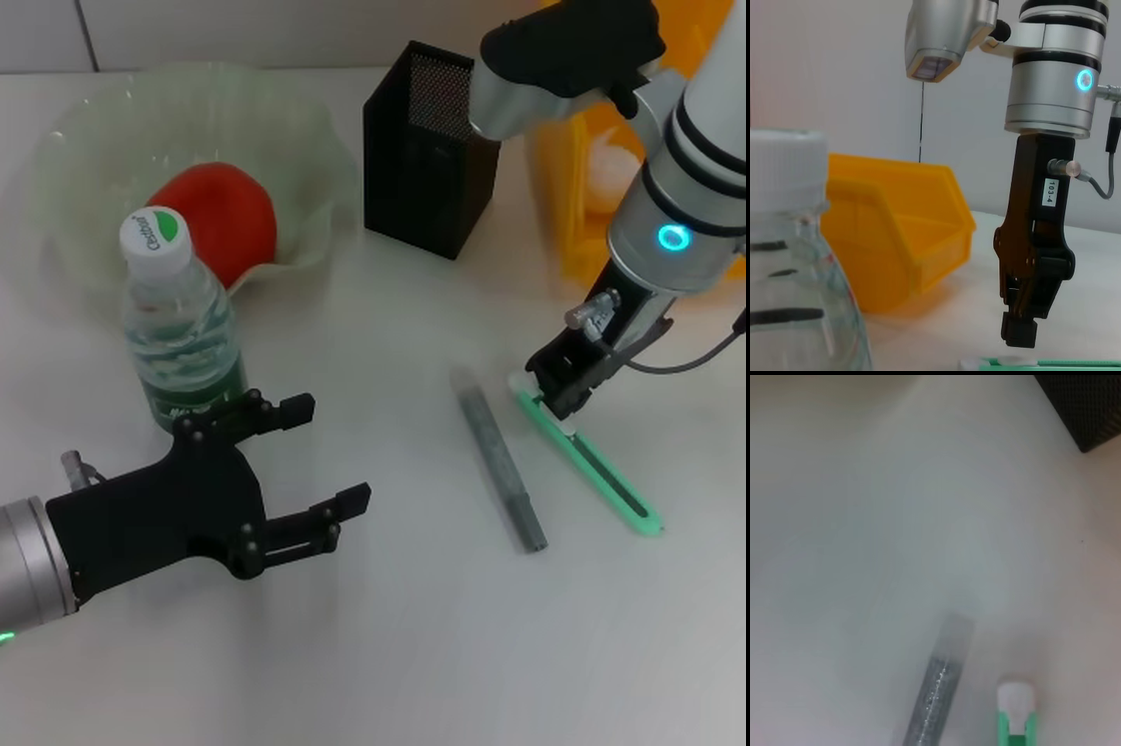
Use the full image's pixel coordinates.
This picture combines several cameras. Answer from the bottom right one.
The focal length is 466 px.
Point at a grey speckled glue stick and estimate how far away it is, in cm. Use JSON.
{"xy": [936, 695], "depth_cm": 19.9}
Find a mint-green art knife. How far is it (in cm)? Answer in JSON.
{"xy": [1016, 718], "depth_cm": 19.4}
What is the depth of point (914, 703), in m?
0.21
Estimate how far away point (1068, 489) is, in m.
0.21
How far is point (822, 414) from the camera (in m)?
0.23
